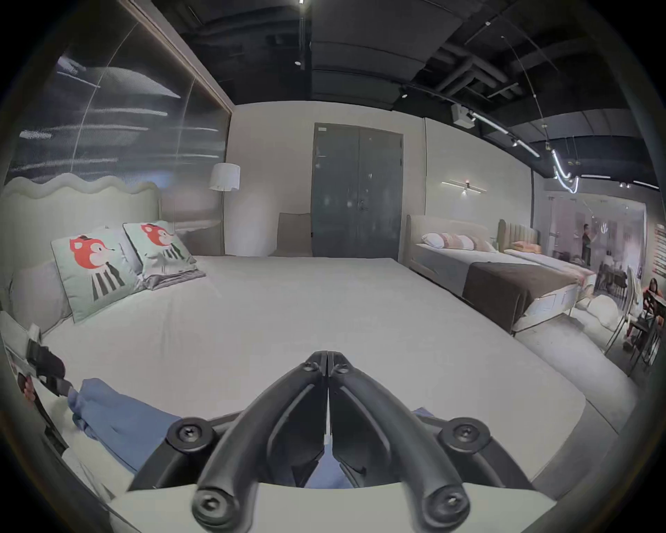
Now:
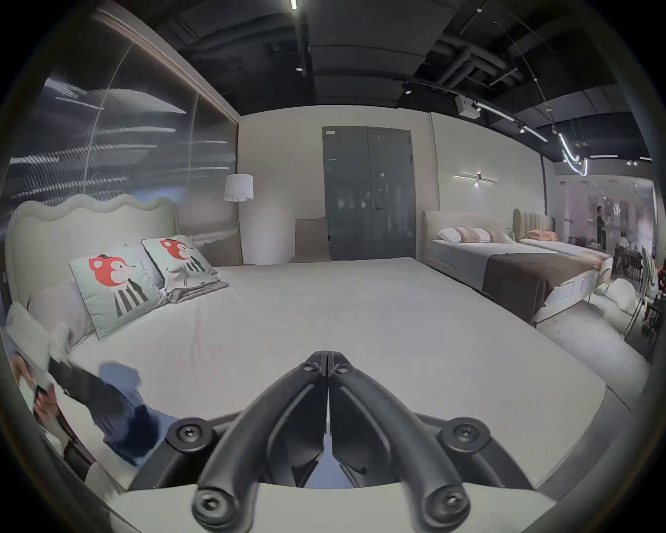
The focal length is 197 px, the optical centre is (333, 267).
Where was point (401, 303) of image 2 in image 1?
[379, 302]
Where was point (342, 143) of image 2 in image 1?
[333, 141]
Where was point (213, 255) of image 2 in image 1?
[194, 243]
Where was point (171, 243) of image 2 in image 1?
[152, 228]
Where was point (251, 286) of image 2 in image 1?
[228, 277]
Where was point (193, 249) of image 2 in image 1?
[173, 236]
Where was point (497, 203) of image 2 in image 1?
[483, 212]
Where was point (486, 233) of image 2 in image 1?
[470, 240]
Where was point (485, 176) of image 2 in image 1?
[473, 185]
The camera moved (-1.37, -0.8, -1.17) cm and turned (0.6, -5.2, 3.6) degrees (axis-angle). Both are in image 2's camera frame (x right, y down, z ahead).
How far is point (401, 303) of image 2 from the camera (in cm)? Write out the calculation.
Same point in image 1: (379, 302)
Lens distortion: small
Without the rotation = (379, 302) rotated by (-0.6, 5.2, -3.6) degrees = (401, 301)
Shift in y = 301 - 303 = -2 px, too small to triangulate
Depth: about 67.8 cm
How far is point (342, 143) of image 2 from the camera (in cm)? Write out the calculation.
Same point in image 1: (333, 141)
Lens distortion: too large to triangulate
Depth: about 264.6 cm
